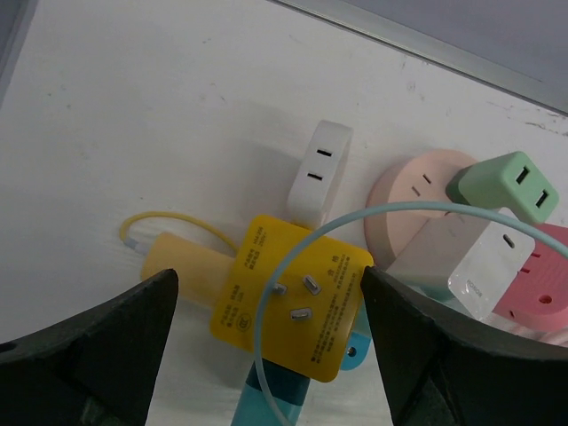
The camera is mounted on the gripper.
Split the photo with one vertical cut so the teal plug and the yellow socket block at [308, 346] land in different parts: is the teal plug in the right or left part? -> right
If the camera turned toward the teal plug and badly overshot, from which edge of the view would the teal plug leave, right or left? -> left
